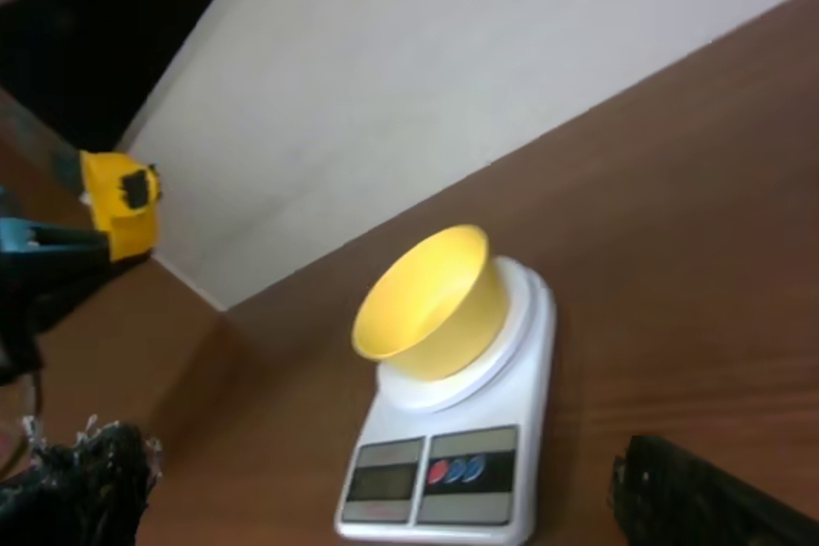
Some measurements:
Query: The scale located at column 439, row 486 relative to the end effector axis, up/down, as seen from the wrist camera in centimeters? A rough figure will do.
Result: Down 17 cm.
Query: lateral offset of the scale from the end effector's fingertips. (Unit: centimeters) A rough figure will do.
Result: Right 3 cm.
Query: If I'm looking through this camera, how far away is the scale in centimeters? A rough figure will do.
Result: ~30 cm.
